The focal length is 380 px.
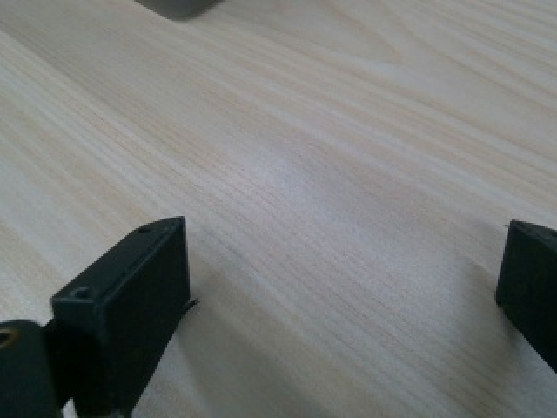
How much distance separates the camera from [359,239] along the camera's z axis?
0.355 ft

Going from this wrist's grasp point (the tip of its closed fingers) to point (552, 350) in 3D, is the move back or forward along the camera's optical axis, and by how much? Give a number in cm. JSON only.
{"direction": "back", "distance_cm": 4.3}

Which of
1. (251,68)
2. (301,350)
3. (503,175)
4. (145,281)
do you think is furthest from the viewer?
(251,68)

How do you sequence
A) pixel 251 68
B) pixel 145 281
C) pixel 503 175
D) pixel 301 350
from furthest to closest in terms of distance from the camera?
pixel 251 68, pixel 503 175, pixel 301 350, pixel 145 281

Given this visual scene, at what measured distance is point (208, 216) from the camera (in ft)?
0.375

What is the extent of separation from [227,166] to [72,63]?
8.0 centimetres

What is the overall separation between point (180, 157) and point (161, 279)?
0.205 ft

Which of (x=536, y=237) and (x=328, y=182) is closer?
(x=536, y=237)

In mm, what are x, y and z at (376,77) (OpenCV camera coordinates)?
(37, -49, 139)

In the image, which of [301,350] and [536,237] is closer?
[536,237]

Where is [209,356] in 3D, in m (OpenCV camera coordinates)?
(-0.017, 0.037, 0.096)

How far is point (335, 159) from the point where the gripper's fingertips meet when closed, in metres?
0.025

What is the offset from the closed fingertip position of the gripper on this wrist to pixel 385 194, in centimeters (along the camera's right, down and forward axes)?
(1.6, -1.1, 0.3)

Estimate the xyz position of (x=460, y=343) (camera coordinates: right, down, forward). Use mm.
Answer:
(46, 34, 93)

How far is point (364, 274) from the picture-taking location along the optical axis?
103 millimetres

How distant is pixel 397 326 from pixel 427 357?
0.010 metres

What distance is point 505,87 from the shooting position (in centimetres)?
13.3

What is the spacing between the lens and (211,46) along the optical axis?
151 millimetres

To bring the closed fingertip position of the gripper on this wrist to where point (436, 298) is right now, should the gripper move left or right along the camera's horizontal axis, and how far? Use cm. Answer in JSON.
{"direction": "right", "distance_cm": 2.5}

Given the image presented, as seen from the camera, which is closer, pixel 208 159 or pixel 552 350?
pixel 552 350

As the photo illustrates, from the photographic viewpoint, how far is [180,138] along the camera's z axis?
0.129 m

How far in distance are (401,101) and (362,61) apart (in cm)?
2.4

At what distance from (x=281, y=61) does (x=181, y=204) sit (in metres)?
0.069

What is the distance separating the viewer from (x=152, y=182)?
122 millimetres

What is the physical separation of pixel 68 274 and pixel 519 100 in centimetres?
15.7

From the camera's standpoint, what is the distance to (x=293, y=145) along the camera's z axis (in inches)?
4.94

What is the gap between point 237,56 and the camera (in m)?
0.148
